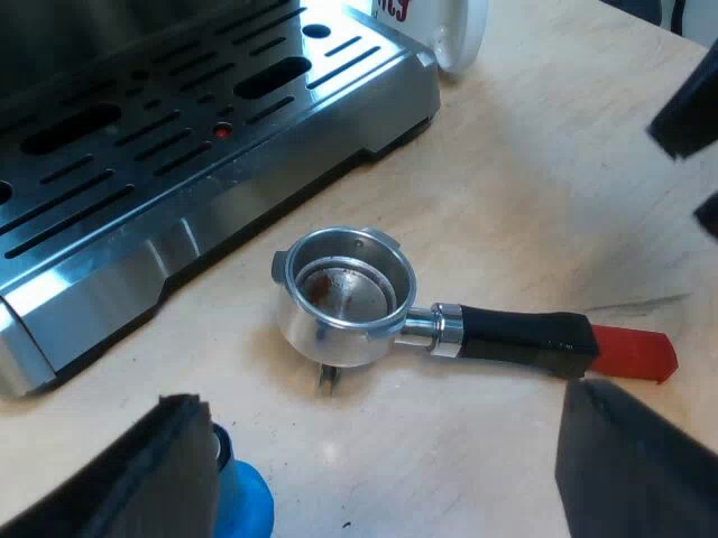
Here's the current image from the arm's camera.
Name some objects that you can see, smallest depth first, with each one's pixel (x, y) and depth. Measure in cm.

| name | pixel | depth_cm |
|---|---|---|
| blue tool | [245, 503] | 26.9 |
| metal portafilter | [347, 295] | 31.7 |
| silver espresso machine | [143, 144] | 35.4 |

